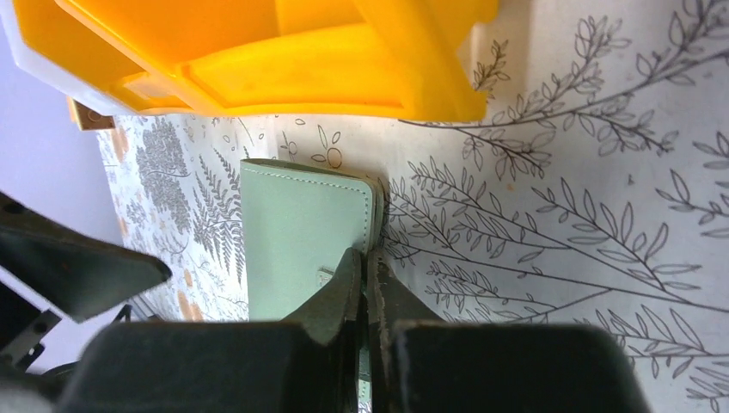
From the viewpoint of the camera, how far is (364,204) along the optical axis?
0.139m

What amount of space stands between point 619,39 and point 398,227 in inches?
3.51

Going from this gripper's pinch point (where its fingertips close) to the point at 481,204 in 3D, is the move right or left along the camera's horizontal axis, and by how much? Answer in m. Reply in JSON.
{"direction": "right", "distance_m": 0.037}

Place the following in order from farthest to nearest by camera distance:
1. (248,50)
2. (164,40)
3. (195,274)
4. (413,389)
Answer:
(195,274)
(164,40)
(248,50)
(413,389)

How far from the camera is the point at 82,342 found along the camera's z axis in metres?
0.651

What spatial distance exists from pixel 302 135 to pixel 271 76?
64 mm

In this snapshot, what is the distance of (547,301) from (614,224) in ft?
0.099

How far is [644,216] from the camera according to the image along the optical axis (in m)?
0.087

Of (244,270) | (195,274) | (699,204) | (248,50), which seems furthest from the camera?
(195,274)

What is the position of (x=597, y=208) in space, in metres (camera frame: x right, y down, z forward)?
(0.058, -0.001, 0.094)

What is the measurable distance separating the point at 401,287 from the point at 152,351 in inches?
2.93

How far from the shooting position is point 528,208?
106mm

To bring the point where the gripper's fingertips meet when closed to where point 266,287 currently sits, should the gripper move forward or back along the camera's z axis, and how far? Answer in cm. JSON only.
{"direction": "forward", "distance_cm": 3.7}

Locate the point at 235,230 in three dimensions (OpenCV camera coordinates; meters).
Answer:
(-0.092, 0.013, 0.256)

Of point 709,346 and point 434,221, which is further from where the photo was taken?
point 434,221

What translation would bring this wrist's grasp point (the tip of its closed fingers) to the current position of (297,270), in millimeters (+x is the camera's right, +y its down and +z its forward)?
(-31, 9, 20)

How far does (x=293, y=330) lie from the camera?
3.3 centimetres

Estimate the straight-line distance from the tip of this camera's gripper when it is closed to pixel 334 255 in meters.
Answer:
0.013

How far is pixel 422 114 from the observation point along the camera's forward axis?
86mm

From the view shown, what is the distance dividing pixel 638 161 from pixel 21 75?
0.755 meters

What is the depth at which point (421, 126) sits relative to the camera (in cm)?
12.6

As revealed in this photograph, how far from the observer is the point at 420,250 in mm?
140

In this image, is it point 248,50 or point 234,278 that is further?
point 234,278

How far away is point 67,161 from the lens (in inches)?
23.40

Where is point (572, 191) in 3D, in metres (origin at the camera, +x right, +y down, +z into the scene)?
(0.054, -0.005, 0.097)

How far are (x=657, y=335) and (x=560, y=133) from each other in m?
0.056
